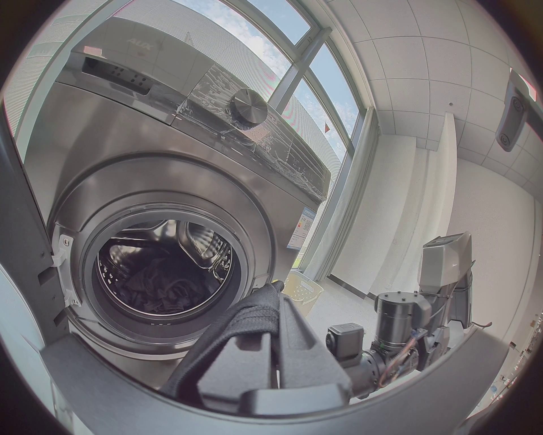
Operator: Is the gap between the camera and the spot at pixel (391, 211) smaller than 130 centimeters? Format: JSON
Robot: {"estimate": false}
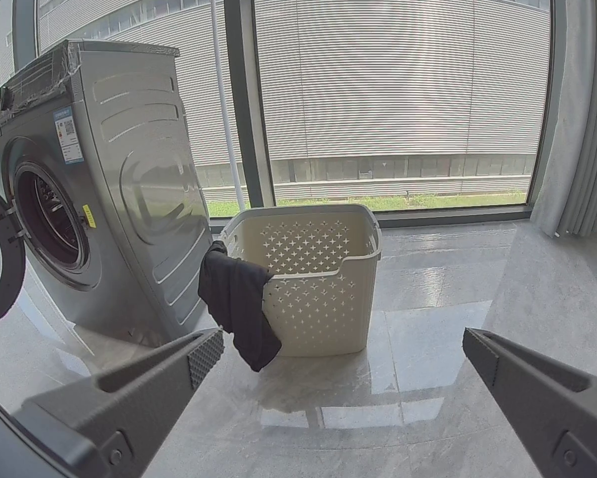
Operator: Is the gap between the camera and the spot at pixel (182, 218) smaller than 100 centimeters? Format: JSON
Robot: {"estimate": true}
